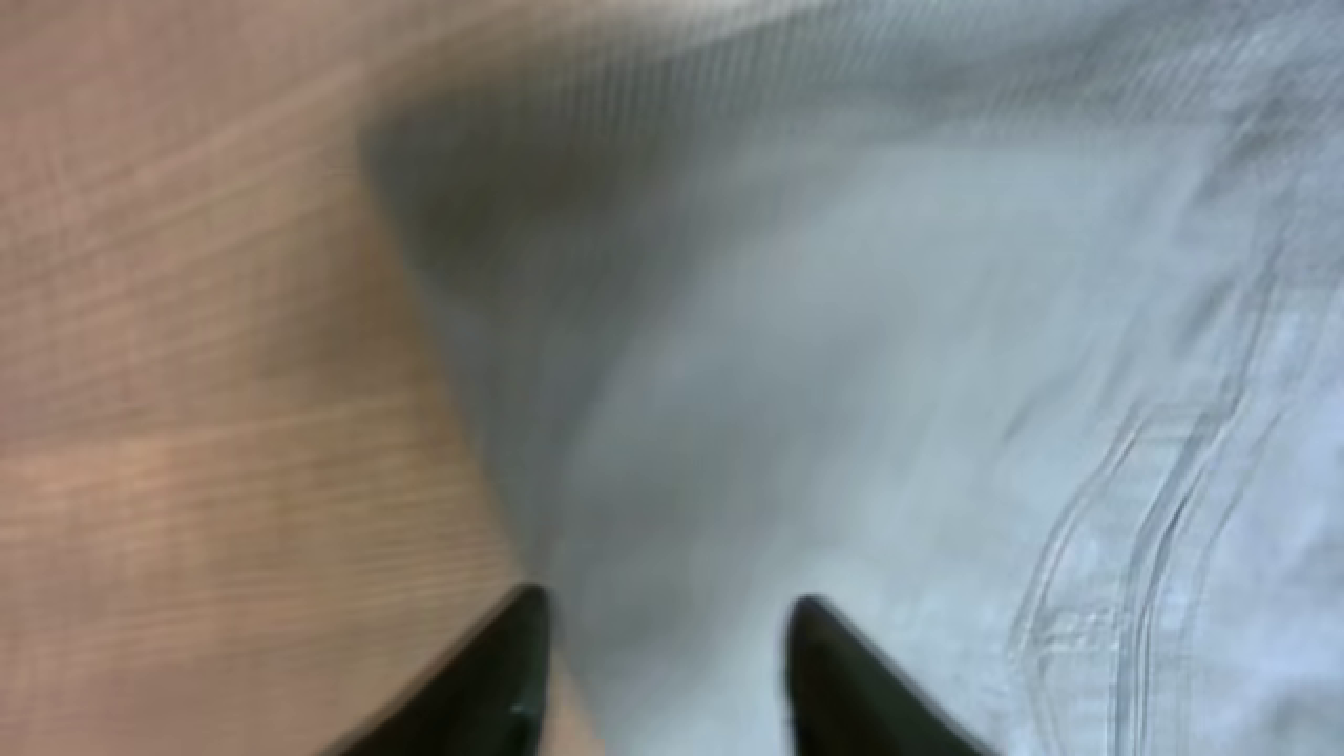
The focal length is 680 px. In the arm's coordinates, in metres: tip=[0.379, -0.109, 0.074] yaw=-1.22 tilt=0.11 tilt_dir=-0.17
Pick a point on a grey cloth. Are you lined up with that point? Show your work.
Grey cloth: pixel (878, 265)
Going straight down, the gripper lands at: (653, 396)
Error right in the picture ≈ 0.054 m
Error up in the picture ≈ 0.034 m
Picture right, in the arm's axes = (cos(yaw), sin(yaw)) = (cos(-1.22), sin(-1.22)) = (0.344, -0.939)
Picture up, in the arm's axes = (-sin(yaw), cos(yaw)) = (0.939, 0.344)
Move = error right × picture right + error up × picture up = 0.054 × (0.344, -0.939) + 0.034 × (0.939, 0.344) = (0.051, -0.039) m
Goal = tip + move = (0.379, -0.109) + (0.051, -0.039) = (0.430, -0.148) m
Length of the move = √(0.051² + (-0.039)²) = 0.064 m
Lined up (within 0.02 m)? 0.064 ≥ 0.02, so no
